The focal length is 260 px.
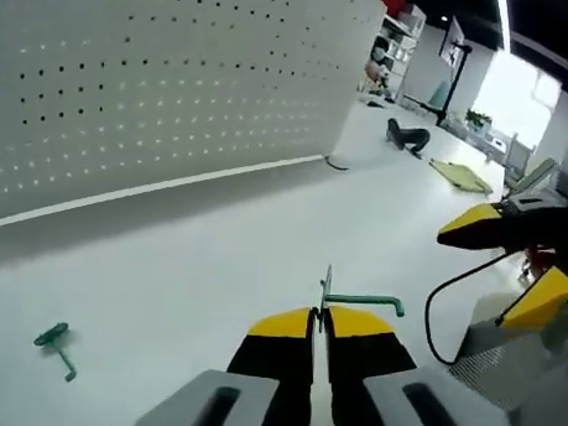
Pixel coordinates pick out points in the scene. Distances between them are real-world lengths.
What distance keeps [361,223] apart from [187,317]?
11.73 inches

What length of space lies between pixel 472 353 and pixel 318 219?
293 mm

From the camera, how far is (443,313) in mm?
282

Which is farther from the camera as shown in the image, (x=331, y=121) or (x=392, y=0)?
(x=392, y=0)

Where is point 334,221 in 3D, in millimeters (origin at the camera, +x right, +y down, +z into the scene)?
(78, 13, 398)

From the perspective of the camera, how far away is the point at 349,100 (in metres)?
0.51

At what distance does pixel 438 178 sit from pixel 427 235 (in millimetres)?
360

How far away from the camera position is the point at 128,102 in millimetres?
246

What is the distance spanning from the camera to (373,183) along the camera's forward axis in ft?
1.75

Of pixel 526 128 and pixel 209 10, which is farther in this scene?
pixel 526 128

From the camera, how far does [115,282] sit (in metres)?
0.22

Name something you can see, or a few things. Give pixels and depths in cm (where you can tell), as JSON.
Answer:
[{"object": "white table", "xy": [220, 242], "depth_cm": 30.8}, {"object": "white pegboard", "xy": [159, 81], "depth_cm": 25.5}, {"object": "loose green hook", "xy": [58, 347]}]

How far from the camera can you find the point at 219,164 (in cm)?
40.1

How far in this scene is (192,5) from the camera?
0.21 m

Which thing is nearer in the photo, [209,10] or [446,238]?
[446,238]

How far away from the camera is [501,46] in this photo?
299.5 centimetres

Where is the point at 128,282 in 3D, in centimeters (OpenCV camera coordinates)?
(-15.9, 7.4, 22.6)

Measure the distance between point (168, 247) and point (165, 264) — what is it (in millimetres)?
26
